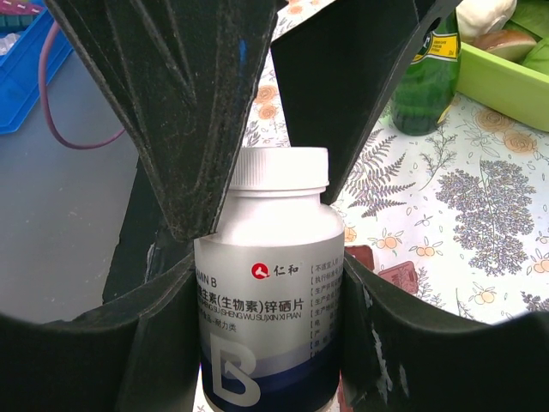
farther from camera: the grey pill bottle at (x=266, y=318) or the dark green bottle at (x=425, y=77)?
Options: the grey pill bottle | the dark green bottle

the dark green bottle

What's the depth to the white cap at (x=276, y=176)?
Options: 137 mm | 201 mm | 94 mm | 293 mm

94 mm

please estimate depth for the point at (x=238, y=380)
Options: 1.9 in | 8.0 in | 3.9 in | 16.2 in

3.9 in

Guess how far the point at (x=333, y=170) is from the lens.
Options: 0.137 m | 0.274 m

0.137 m

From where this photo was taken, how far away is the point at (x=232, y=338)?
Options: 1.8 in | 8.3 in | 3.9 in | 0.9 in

3.9 in

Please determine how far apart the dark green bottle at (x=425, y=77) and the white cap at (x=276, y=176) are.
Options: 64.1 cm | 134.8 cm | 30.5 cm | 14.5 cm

30.5 cm

